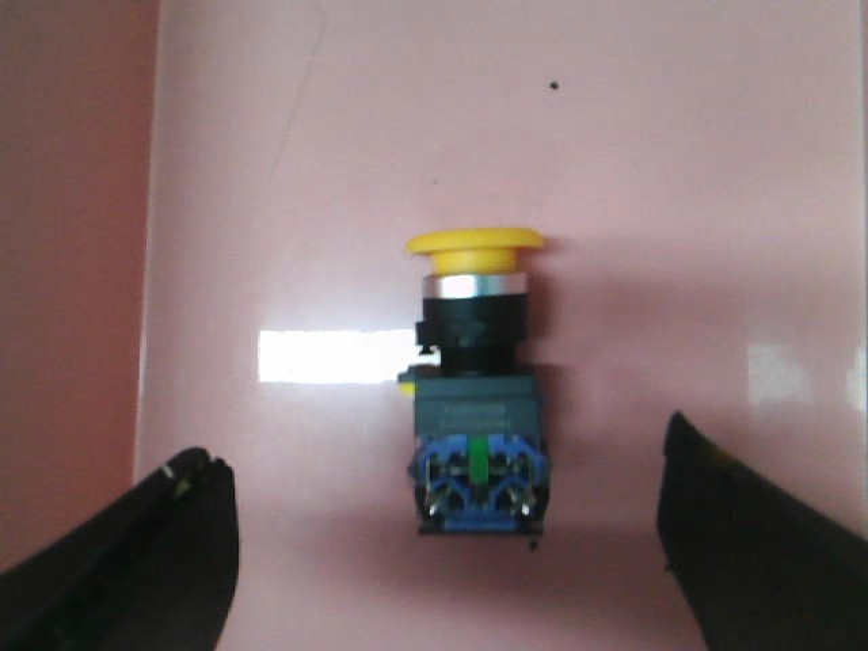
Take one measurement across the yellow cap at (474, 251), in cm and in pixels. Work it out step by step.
Real size ≈ 1.1 cm
Endpoints: (474, 230), (475, 273)
Size in pixels = √((475 - 474)² + (273 - 230)²) = 43 px
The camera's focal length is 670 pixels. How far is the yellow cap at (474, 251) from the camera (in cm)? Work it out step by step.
Depth = focal length × real size / size in pixels = 670 × 1.1 / 43 = 17.1 cm
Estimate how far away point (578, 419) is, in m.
0.199
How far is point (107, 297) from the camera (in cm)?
20.6
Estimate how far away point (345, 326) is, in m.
0.207
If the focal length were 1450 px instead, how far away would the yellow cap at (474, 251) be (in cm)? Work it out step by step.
Depth = focal length × real size / size in pixels = 1450 × 1.1 / 43 = 37.1 cm
